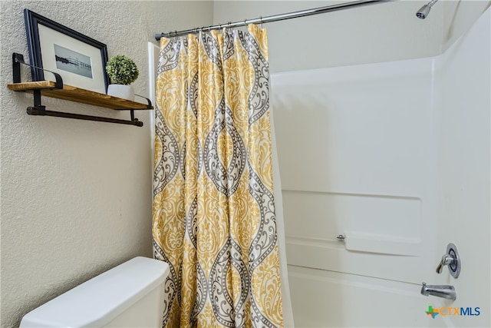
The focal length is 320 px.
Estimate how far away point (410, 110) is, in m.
1.871
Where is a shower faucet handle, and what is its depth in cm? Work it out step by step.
Location: (450, 261)
Edge pixels: (451, 243), (452, 276)
Size in pixels = sqrt((452 - 451)^2 + (276 - 243)^2) = 33 px
True size ≈ 16.0 cm
Distance = focal length * true size / size in pixels = 320 * 16.0 / 33 = 155.2 cm
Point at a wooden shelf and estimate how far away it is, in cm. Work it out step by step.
Location: (77, 94)
Edge pixels: (7, 85), (153, 108)
Size in pixels = sqrt((153 - 7)^2 + (108 - 85)^2) = 148 px
True size ≈ 51.4 cm
Distance = focal length * true size / size in pixels = 320 * 51.4 / 148 = 111.1 cm
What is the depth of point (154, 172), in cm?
156.0
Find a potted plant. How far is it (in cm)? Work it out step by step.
Location: (121, 77)
Edge pixels: (120, 54), (123, 98)
Size in pixels = sqrt((123 - 120)^2 + (98 - 54)^2) = 44 px
True size ≈ 17.3 cm
Distance = focal length * true size / size in pixels = 320 * 17.3 / 44 = 125.8 cm
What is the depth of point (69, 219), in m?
1.205
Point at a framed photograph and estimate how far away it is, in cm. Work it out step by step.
Location: (65, 54)
Edge pixels: (25, 27), (107, 83)
Size in pixels = sqrt((107 - 25)^2 + (83 - 27)^2) = 99 px
True size ≈ 36.1 cm
Distance = focal length * true size / size in pixels = 320 * 36.1 / 99 = 116.7 cm
